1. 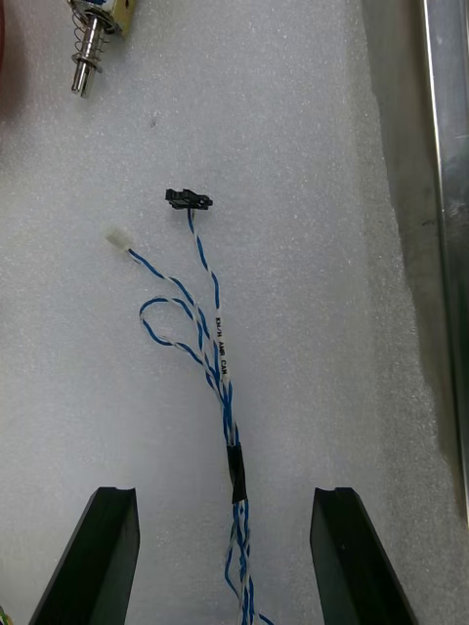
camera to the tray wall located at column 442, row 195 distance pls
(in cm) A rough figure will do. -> The tray wall located at column 442, row 195 sits 10cm from the camera.
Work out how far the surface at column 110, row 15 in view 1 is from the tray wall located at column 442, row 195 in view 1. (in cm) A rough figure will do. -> The Euclidean distance from the surface at column 110, row 15 in view 1 to the tray wall located at column 442, row 195 in view 1 measures 11cm.
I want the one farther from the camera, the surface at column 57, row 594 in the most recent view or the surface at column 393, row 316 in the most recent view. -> In terms of distance to the camera, between the surface at column 57, row 594 in the most recent view and the surface at column 393, row 316 in the most recent view the larger belongs to the surface at column 393, row 316 in the most recent view.
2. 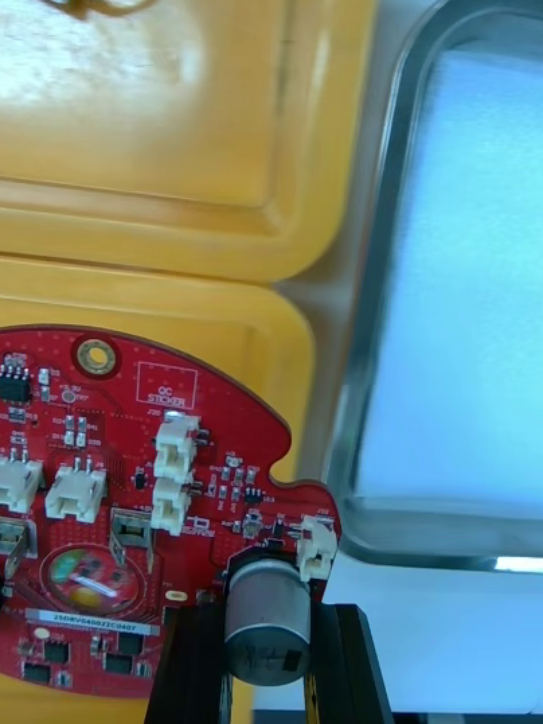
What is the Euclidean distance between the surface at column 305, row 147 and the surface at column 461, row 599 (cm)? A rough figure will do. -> The 3D distance between the surface at column 305, row 147 and the surface at column 461, row 599 comes to 29cm.
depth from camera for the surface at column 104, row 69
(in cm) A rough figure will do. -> From where the picture was taken, the surface at column 104, row 69 is about 21cm away.
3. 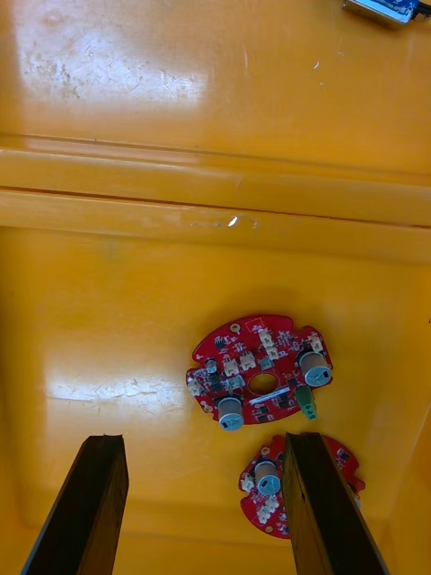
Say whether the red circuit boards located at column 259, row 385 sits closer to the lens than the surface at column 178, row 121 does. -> No.
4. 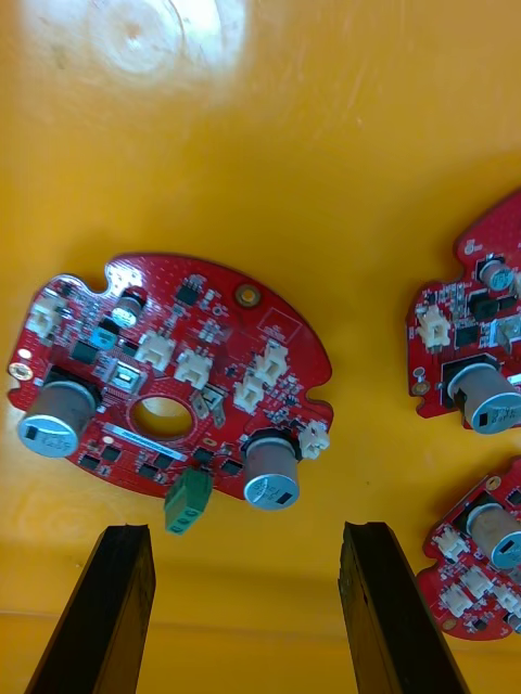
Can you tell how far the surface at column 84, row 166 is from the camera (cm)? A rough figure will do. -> From the viewpoint of this photo, the surface at column 84, row 166 is 10cm away.
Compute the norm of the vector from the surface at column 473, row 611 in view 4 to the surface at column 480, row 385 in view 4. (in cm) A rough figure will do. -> The estimated distance from the surface at column 480, row 385 in view 4 to the surface at column 473, row 611 in view 4 is 12cm.
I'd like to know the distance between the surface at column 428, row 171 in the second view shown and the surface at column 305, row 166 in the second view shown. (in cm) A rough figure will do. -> Measured point to point, the surface at column 428, row 171 in the second view shown and the surface at column 305, row 166 in the second view shown are 9cm apart.
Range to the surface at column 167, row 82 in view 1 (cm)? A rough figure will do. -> The camera is separated from the surface at column 167, row 82 in view 1 by 13cm.
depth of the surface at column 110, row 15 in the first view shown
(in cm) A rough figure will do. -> The estimated depth of the surface at column 110, row 15 in the first view shown from the camera is 12cm.
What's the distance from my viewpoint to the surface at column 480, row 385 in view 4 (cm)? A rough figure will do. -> In camera coordinates, the surface at column 480, row 385 in view 4 has a depth of 12cm.
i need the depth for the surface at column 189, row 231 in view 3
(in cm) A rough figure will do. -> The distance between the camera and the surface at column 189, row 231 in view 3 comes out to 14cm.
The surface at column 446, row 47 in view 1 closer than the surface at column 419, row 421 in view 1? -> Yes.
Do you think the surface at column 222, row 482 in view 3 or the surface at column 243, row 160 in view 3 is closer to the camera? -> Comparing how far the surface at column 222, row 482 in view 3 and the surface at column 243, row 160 in view 3 are from the camera, the nearer is the surface at column 243, row 160 in view 3.
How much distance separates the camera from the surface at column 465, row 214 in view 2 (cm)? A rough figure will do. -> The distance between the lens and the surface at column 465, row 214 in view 2 is 24cm.
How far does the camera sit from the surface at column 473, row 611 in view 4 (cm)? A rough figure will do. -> The surface at column 473, row 611 in view 4 appears at a camera distance of 17cm.
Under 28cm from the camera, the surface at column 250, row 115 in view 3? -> Yes.
